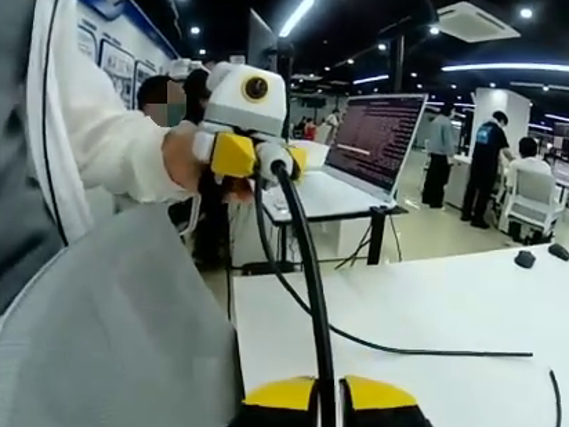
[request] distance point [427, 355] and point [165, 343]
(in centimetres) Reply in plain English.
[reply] Around 35.8 cm.
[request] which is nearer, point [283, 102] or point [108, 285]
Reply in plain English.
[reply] Point [108, 285] is closest.
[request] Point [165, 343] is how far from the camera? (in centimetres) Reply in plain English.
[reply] The depth is 26.5 cm.
